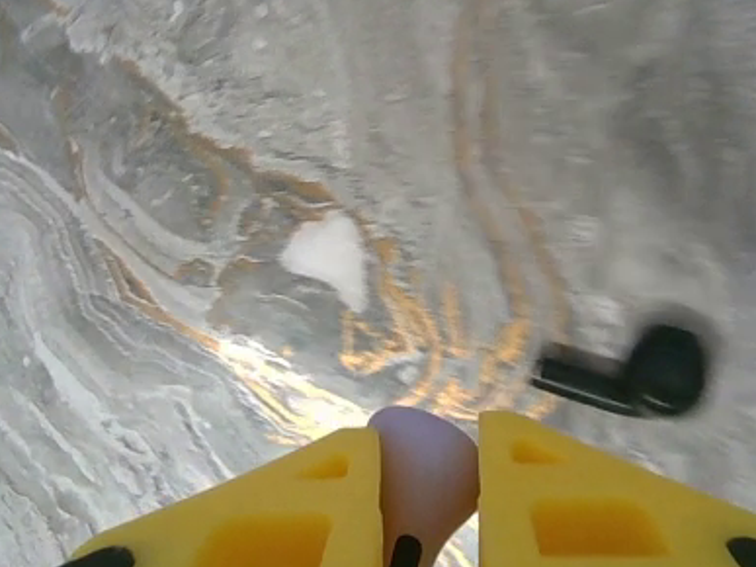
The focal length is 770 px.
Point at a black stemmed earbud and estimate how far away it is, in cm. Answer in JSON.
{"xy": [631, 374], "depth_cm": 13.9}
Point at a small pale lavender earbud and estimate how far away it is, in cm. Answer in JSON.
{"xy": [420, 481], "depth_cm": 8.9}
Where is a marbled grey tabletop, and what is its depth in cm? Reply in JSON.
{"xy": [84, 92], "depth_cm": 17.9}
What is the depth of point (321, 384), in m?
0.165
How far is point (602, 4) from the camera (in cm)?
14.1
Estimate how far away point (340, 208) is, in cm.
16.0
